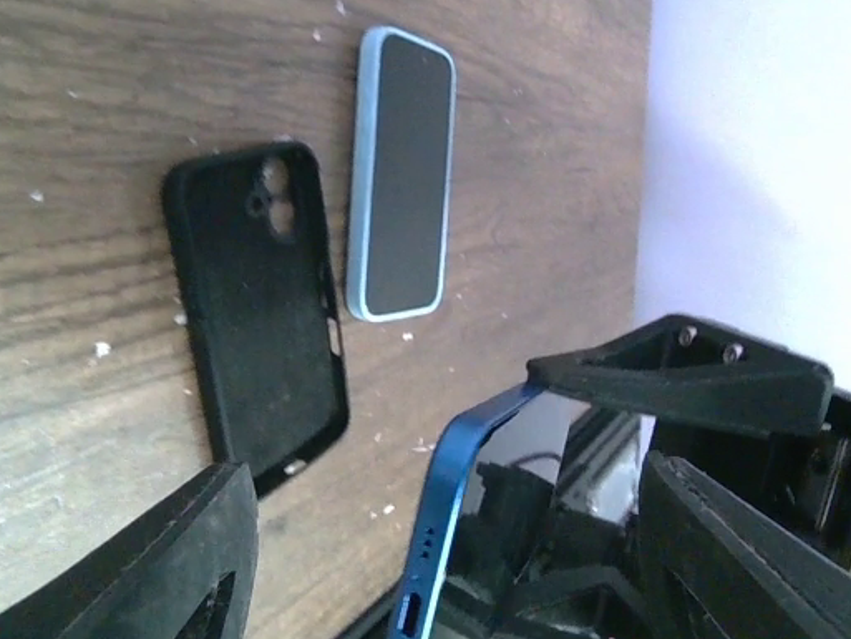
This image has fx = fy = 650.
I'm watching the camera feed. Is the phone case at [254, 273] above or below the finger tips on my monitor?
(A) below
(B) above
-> B
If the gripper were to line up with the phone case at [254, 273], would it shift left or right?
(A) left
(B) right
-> A
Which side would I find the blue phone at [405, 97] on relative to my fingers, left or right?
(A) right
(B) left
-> B
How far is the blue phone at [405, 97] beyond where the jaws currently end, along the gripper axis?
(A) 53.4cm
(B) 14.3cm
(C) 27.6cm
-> C
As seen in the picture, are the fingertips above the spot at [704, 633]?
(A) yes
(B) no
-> A
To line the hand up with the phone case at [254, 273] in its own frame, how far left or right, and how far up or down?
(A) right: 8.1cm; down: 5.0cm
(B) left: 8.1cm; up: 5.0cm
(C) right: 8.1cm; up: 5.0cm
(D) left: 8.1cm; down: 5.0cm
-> D
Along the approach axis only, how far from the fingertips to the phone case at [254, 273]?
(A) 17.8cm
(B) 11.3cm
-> A
